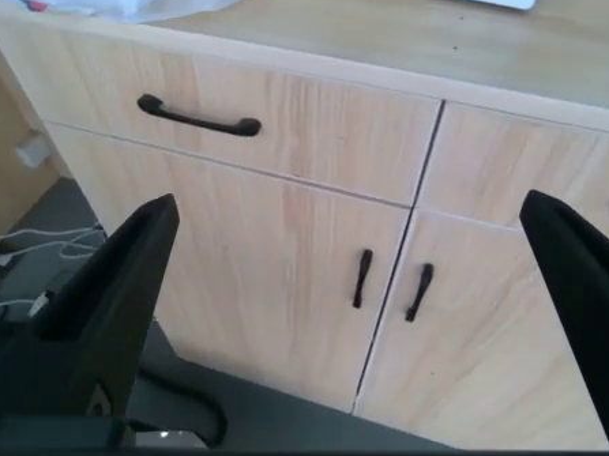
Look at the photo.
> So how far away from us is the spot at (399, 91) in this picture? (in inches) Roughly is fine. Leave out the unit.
14
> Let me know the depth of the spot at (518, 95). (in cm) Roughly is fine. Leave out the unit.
34
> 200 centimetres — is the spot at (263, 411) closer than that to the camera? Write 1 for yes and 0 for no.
1
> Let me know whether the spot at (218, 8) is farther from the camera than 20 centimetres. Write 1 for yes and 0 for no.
1
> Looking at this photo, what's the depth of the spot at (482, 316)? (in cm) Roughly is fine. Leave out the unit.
59
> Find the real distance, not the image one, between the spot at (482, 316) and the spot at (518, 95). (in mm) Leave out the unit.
343
